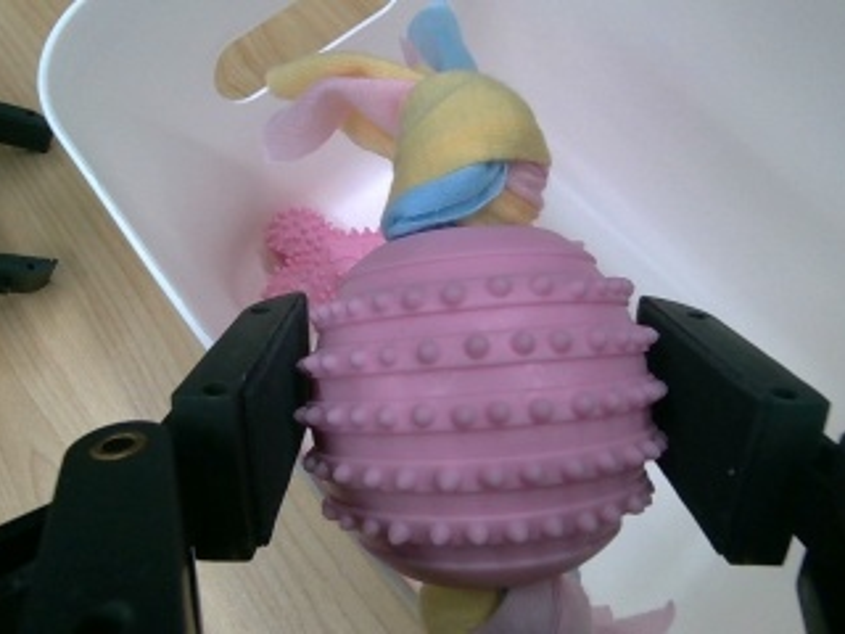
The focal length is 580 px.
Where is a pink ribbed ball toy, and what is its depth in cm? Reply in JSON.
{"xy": [476, 413], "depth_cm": 7.1}
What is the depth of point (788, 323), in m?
0.234
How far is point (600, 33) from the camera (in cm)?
22.0
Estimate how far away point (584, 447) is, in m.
0.074
